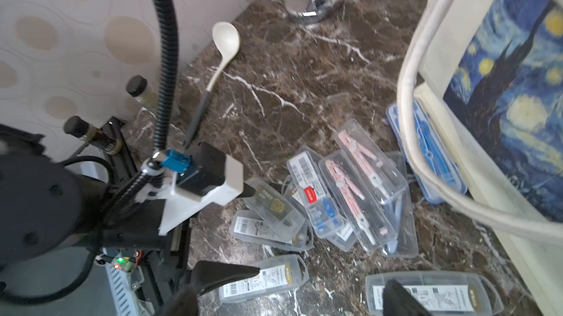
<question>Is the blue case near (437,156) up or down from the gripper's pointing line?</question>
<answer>down</answer>
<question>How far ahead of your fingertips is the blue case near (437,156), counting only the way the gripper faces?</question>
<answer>0.230 metres</answer>
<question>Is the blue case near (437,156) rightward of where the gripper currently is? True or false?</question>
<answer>true</answer>
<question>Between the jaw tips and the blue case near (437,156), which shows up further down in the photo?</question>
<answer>the jaw tips</answer>
